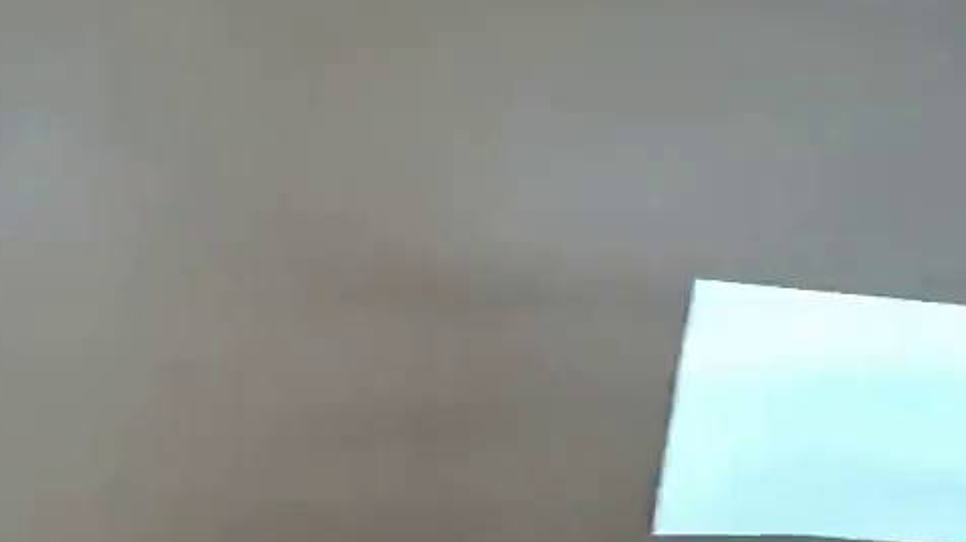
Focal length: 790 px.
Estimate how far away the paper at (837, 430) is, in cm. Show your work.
True span ≈ 20.7 cm
Edge pixels: (827, 537), (850, 296)
Span in the image = √((850 − 827)² + (537 − 296)²) = 242 px
Distance = focal length × true span ÷ span in the image = 790 × 20.7 ÷ 242 = 67.6 cm
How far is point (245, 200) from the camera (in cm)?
52.9
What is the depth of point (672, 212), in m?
0.59
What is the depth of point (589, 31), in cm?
55.2
